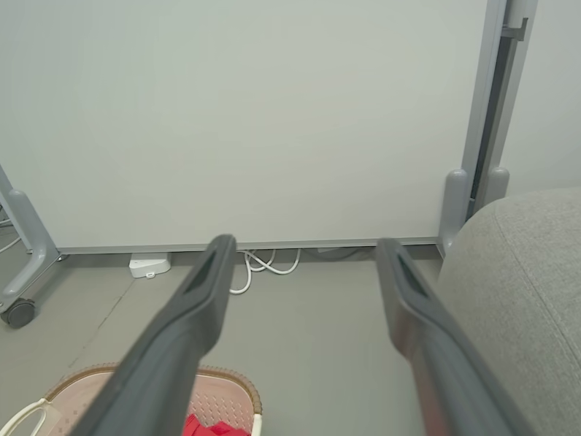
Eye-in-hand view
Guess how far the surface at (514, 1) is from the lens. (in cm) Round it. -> About 53 cm.
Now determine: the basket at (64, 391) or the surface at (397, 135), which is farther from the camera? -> The surface at (397, 135) is deeper.
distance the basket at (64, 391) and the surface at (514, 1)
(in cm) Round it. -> About 86 cm apart.
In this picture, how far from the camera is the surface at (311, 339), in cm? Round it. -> I'd say 68 cm.
